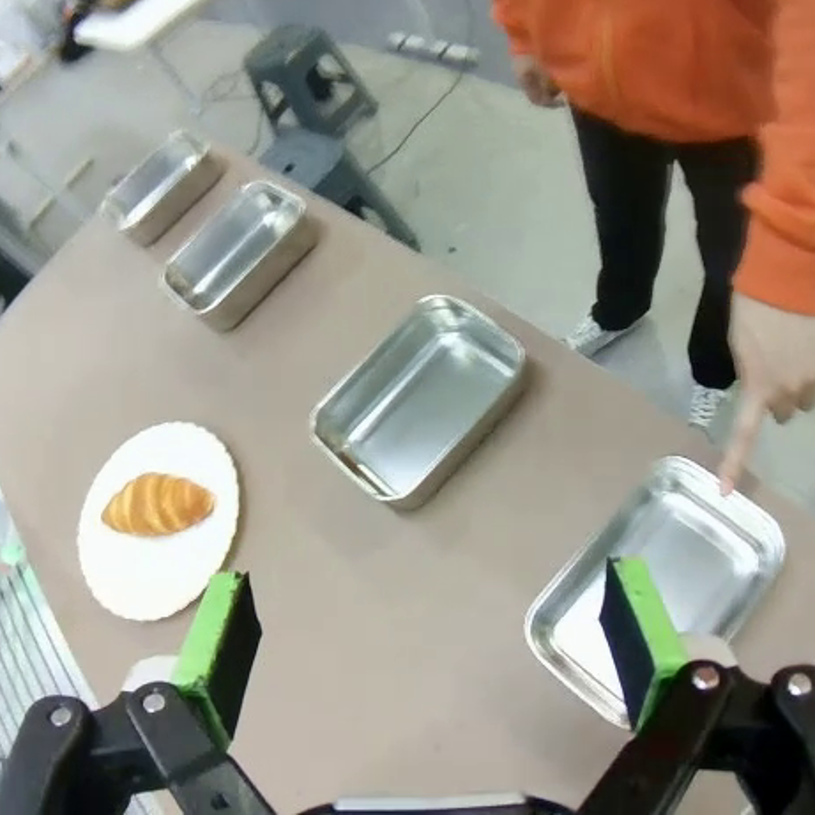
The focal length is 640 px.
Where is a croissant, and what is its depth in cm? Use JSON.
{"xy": [158, 502], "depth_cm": 60.9}
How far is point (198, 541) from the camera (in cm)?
60.9
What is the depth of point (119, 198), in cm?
91.7
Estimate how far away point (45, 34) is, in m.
4.13
